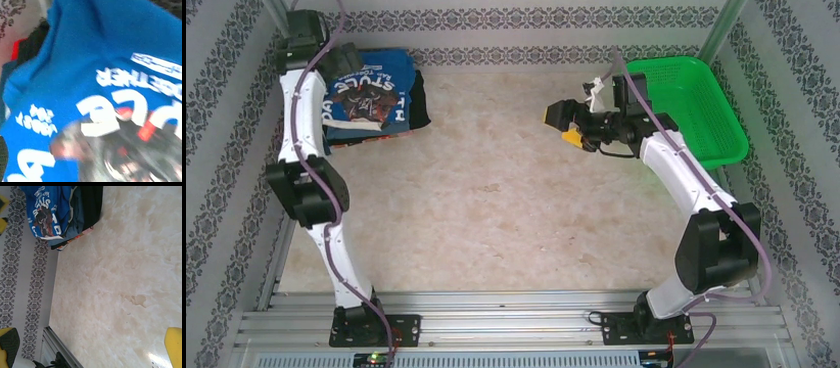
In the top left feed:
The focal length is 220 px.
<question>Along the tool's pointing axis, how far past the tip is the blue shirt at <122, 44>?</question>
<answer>0.106 m</answer>
